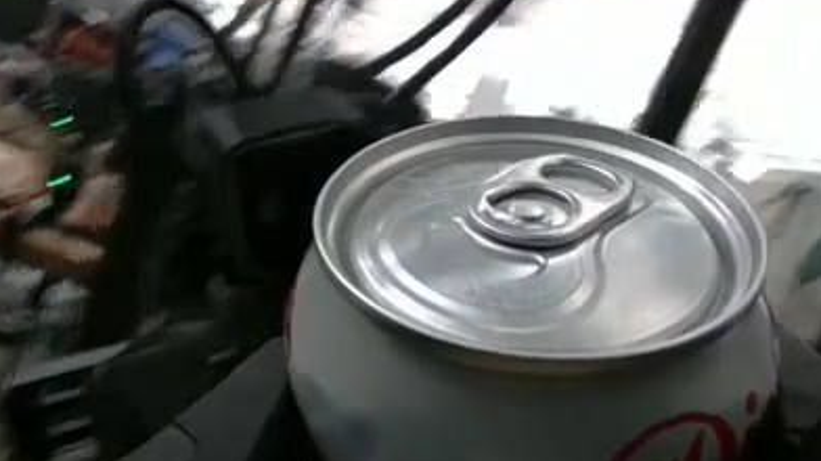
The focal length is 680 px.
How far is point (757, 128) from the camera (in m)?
3.438
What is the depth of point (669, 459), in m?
0.070
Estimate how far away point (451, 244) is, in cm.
8.0
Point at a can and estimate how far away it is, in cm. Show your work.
Location: (528, 327)
Opposite edges: (292, 370), (775, 370)
Span in pixels = 775 - 292 = 483 px
Actual span ≈ 5.4 cm
Distance = focal length · actual span / span in pixels = 680 · 5.4 / 483 = 7.6 cm
